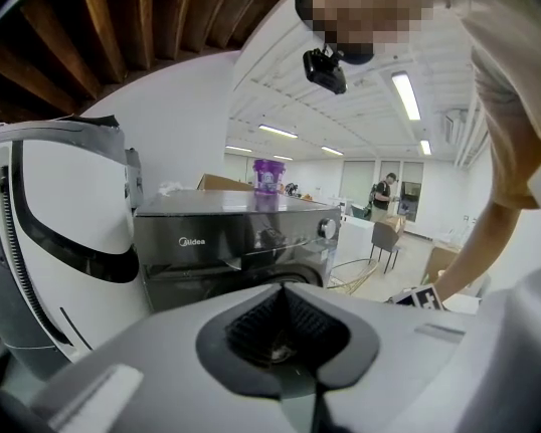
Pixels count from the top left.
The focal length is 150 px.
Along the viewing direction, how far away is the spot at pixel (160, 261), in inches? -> 9.4 in.
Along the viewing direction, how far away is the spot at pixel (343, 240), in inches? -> 112.9 in.
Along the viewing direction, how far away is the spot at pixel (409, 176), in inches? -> 160.9 in.
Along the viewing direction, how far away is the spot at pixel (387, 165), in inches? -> 180.2 in.
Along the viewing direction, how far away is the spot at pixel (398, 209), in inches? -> 178.5 in.
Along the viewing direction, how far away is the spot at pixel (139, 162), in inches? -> 37.9 in.
